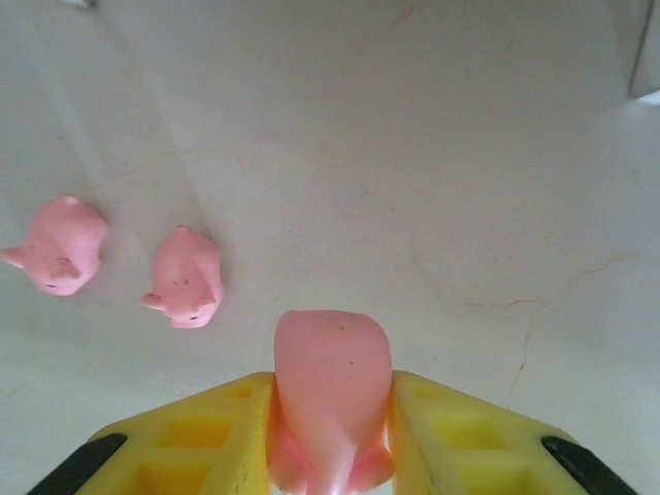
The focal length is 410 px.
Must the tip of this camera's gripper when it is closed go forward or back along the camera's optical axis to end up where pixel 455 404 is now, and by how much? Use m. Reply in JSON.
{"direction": "back", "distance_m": 0.021}

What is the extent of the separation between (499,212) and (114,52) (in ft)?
0.686

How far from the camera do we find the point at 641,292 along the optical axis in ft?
0.686

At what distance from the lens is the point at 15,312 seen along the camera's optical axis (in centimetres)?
20.7

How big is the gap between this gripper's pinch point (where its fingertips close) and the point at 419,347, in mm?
126

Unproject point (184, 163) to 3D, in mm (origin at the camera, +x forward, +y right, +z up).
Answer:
(203, -72, 42)

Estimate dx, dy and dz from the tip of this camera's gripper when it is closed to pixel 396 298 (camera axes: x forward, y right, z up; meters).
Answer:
(0.114, 0.034, 0.007)

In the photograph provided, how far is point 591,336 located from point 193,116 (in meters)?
0.234

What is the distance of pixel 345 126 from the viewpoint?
0.203m

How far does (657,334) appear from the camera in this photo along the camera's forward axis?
211 mm

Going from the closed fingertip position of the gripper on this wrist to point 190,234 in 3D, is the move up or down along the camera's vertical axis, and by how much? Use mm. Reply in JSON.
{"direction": "up", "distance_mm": 40}

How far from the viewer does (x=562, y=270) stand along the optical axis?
0.208 m

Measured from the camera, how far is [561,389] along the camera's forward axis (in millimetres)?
212

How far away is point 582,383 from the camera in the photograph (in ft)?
0.696

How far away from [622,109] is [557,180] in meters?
0.048

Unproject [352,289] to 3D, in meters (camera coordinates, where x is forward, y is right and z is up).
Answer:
(0.208, 0.012, -0.021)

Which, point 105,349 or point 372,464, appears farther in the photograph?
point 105,349

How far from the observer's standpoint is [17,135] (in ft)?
0.661

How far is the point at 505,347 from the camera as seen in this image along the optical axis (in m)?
0.210

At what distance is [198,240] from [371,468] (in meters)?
0.132

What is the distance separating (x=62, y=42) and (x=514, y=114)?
0.228m

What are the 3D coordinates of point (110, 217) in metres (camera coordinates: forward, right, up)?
(0.204, -0.110, 0.015)

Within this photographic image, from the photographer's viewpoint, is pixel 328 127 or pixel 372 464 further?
pixel 328 127

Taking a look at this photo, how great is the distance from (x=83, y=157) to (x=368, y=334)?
186 millimetres

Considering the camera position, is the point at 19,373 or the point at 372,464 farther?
the point at 19,373
